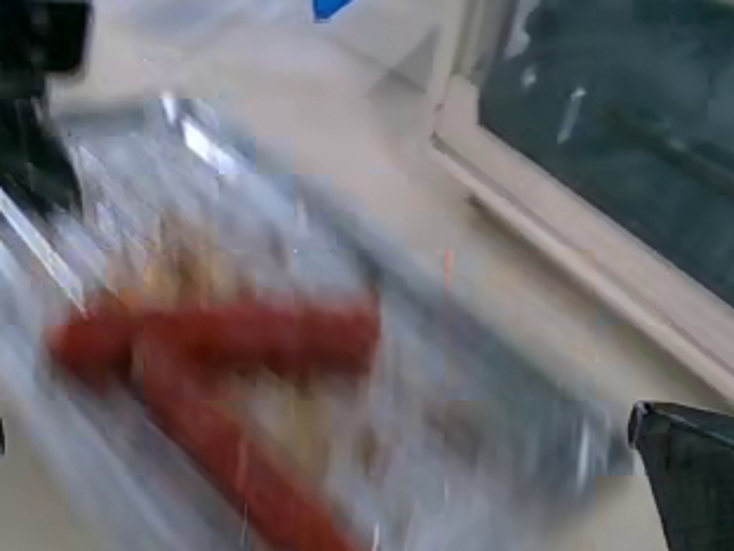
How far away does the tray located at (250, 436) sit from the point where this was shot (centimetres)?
Approx. 25.4 centimetres

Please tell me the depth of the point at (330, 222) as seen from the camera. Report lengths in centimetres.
Approx. 38.2 centimetres

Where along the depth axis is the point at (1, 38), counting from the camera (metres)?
Approx. 0.303 metres

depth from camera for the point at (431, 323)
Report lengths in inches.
Approx. 13.4 inches

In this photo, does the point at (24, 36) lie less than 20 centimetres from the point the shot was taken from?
No

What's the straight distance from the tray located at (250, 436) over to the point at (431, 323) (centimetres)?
Approx. 10.5 centimetres

